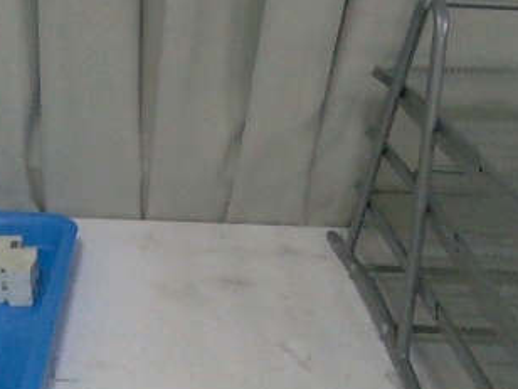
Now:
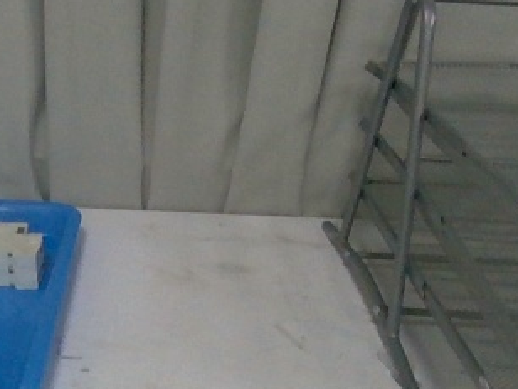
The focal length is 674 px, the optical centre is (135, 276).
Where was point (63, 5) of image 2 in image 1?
[57, 10]
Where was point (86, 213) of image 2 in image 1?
[83, 223]
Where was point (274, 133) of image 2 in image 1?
[278, 142]
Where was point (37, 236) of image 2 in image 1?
[32, 250]
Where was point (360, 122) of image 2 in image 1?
[367, 129]
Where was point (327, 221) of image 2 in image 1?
[331, 231]
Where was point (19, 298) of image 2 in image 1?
[12, 316]
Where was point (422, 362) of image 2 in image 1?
[434, 384]
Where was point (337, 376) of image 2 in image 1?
out of view
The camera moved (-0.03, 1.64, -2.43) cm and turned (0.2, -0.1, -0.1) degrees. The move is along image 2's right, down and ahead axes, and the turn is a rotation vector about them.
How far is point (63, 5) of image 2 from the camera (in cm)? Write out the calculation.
In image 1: (57, 10)
Lens distortion: small
With the camera's turn undone = (57, 10) rotated by (-0.2, 0.1, 0.1) degrees = (59, 13)
Parallax in y = 13 - 5 = 8 px, too small to triangulate
Depth ~ 62.1 cm
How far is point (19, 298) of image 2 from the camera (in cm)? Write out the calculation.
In image 1: (12, 316)
Lens distortion: small
With the camera's turn undone = (12, 316) rotated by (-0.2, 0.1, 0.1) degrees = (13, 318)
Parallax in y = 318 - 298 = 20 px
Pixels from centre = 318 - 276 = 42 px
Depth = (focal length * move down - pixels from centre * move ahead) / parallax = (674 * 1.64 - 42 * (-2.43)) / 20 = (1105.36 - (-102.06)) / 20 = 1207.42 / 20 = 60.4 cm
